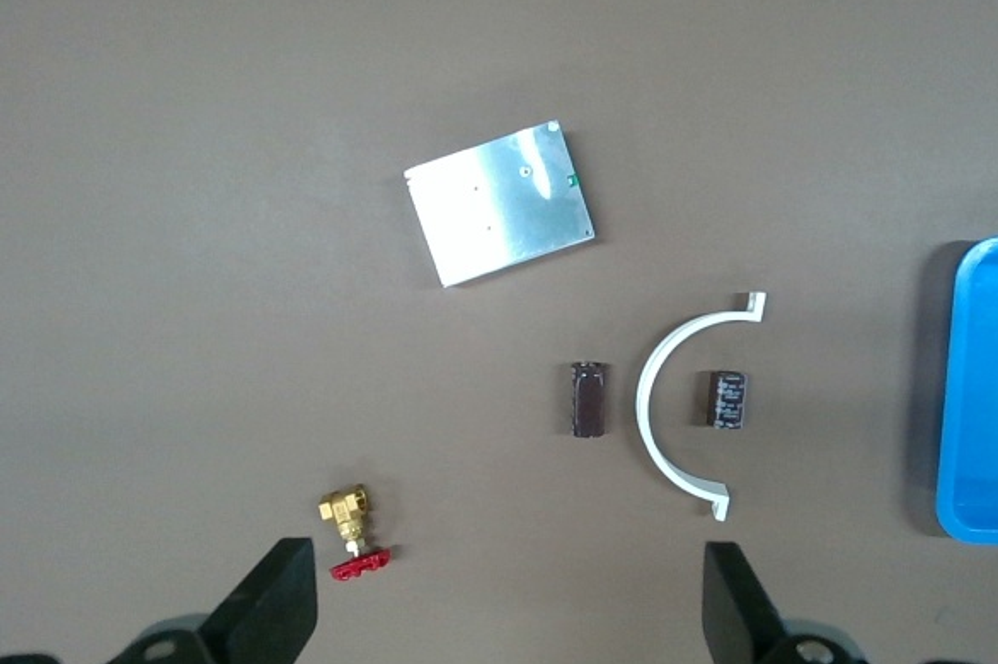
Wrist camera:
> Within the camera frame, is the silver plate at pixel (501, 205) situated up or down from the white curved clamp?
Up.
> So, are my fingers currently left of the silver plate at pixel (501, 205)? Answer yes or no.
No.
> With the silver plate at pixel (501, 205) as reference, answer right or left: where is the white curved clamp in the image?
Right.
> Would going 80 centimetres forward leave the gripper's fingertips short of the silver plate at pixel (501, 205)? Answer yes or no.
No.
